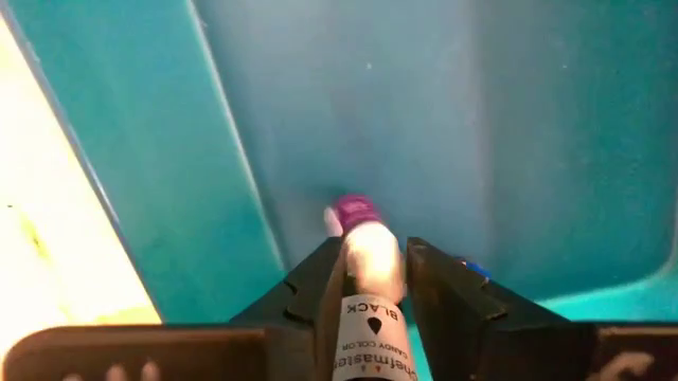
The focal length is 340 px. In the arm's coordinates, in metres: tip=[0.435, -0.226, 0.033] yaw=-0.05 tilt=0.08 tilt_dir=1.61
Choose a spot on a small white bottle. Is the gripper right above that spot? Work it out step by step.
Small white bottle: at (369, 277)
Where the gripper would land: (376, 249)
Offset right in the picture ≈ -0.003 m
Offset up in the picture ≈ -0.004 m
Picture right, in the arm's axes = (cos(yaw), sin(yaw)) = (cos(-0.05), sin(-0.05)) = (0.999, -0.050)
Picture up, in the arm's axes = (-sin(yaw), cos(yaw)) = (0.050, 0.999)
Move = offset right × picture right + offset up × picture up = -0.003 × (0.999, -0.050) + (-0.004) × (0.050, 0.999) = (-0.003, -0.004) m
Goal = tip + move = (0.435, -0.226) + (-0.003, -0.004) = (0.432, -0.230) m
Length of the move = √((-0.003)² + (-0.004)²) = 0.005 m
Lined up (within 0.02 m)? 0.005 < 0.02, so yes
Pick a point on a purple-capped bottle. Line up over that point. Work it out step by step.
Purple-capped bottle: at (351, 212)
Where the gripper would land: (376, 249)
Offset right in the picture ≈ -0.008 m
Offset up in the picture ≈ 0.009 m
Picture right, in the arm's axes = (cos(yaw), sin(yaw)) = (cos(-0.05), sin(-0.05)) = (0.999, -0.050)
Picture up, in the arm's axes = (-sin(yaw), cos(yaw)) = (0.050, 0.999)
Move = offset right × picture right + offset up × picture up = -0.008 × (0.999, -0.050) + 0.009 × (0.050, 0.999) = (-0.008, 0.009) m
Goal = tip + move = (0.435, -0.226) + (-0.008, 0.009) = (0.427, -0.217) m
Length of the move = √((-0.008)² + 0.009²) = 0.012 m
Lined up before the move (within 0.02 m)? 0.012 < 0.02, so yes
